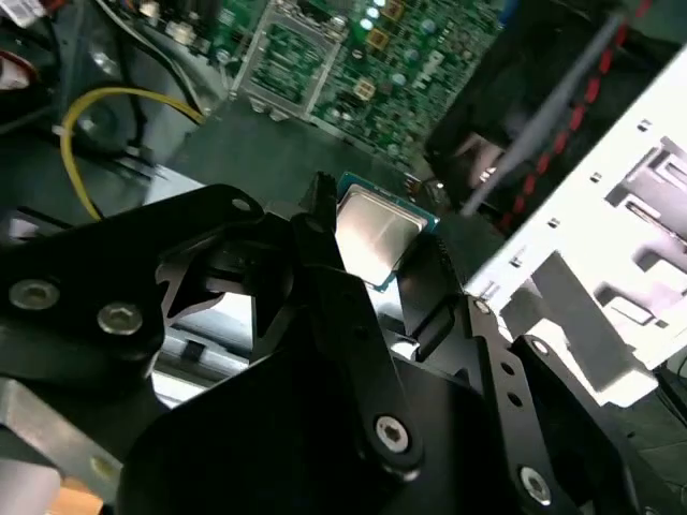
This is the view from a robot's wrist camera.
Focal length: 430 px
The camera is separated from the socket at (x=288, y=48) by 0.27 meters.
The camera depth at the cpu at (x=375, y=235) is 0.15 meters.
Of the spot at (x=422, y=123) and the spot at (x=541, y=136), the lower depth value goes to the spot at (x=541, y=136).
As the crow flies, the socket at (x=288, y=48) to the cpu at (x=375, y=235) is 0.18 meters.
